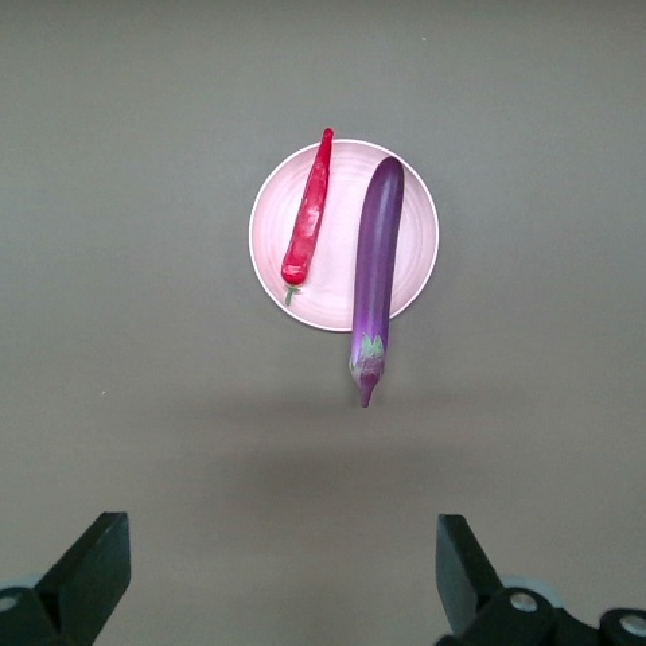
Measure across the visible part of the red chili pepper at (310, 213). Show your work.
Real span ≈ 16.7 cm
Edges: (285, 300), (332, 144)
Apparent span = √((332 - 285)² + (300 - 144)²) = 163 px
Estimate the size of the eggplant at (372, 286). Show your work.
Real span ≈ 24.3 cm
Edges: (360, 401), (387, 157)
Apparent span = √((387 - 360)² + (401 - 157)²) = 245 px
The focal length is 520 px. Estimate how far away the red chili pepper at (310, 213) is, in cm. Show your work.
Distance from the camera = focal length · real span / apparent span = 520 · 16.7 / 163 = 53.3 cm
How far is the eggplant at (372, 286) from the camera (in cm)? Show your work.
Distance from the camera = focal length · real span / apparent span = 520 · 24.3 / 245 = 51.6 cm
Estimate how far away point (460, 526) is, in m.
0.138
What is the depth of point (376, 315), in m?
0.511
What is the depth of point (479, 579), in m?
0.115
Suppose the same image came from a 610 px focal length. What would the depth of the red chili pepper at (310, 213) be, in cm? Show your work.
Distance from the camera = focal length · real span / apparent span = 610 · 16.7 / 163 = 62.5 cm
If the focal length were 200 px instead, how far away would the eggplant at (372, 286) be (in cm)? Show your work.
Distance from the camera = focal length · real span / apparent span = 200 · 24.3 / 245 = 19.8 cm
